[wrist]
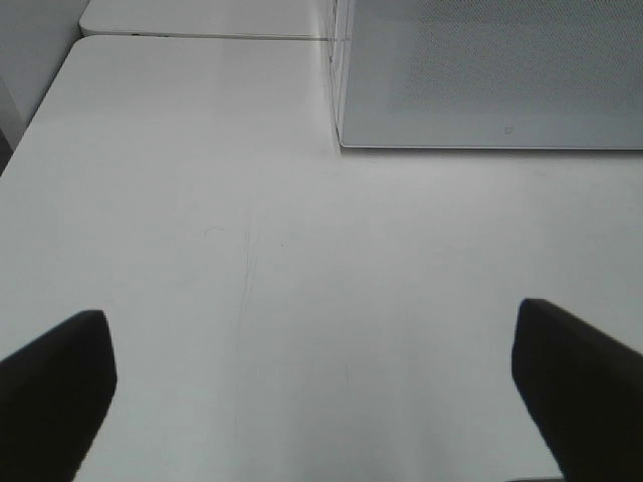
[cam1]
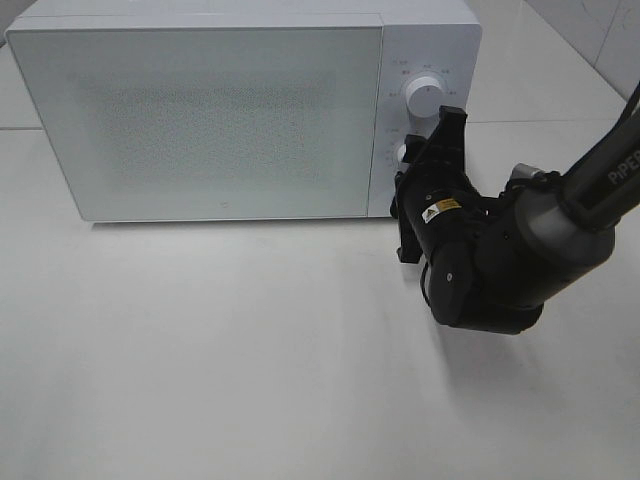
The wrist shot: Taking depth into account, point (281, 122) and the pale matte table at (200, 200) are 5.8 in apart.
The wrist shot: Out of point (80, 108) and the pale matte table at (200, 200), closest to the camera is the pale matte table at (200, 200).
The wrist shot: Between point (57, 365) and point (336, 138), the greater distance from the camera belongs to point (336, 138).
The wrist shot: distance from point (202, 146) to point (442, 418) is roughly 14.3 in
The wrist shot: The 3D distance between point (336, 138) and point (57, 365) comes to 19.2 in.
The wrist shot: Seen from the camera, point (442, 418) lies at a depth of 13.9 in.
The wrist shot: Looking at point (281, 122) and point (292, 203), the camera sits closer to point (292, 203).
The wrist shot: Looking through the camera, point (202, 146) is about 21.5 in away.
